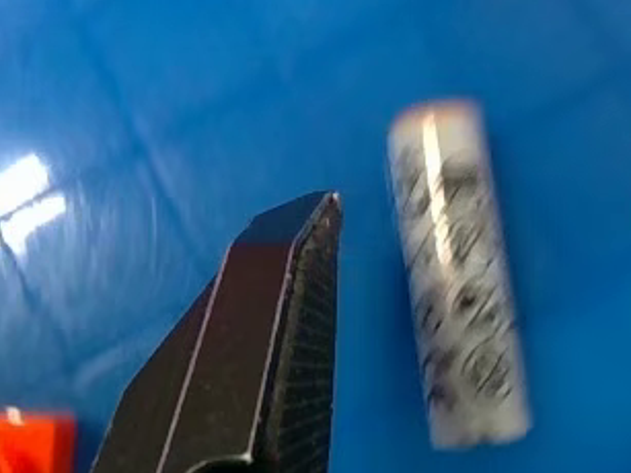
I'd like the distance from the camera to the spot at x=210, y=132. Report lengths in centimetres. 13.5 centimetres, roughly.
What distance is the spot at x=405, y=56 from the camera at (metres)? Close to 0.137 metres.
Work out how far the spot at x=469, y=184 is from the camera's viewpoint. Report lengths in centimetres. About 12.2 centimetres from the camera.
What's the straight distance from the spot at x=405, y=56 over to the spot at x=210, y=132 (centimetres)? The distance is about 3.6 centimetres.
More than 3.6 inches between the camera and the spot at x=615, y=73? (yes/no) Yes.
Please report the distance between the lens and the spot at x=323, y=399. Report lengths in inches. Roughly 3.3 inches from the viewpoint.
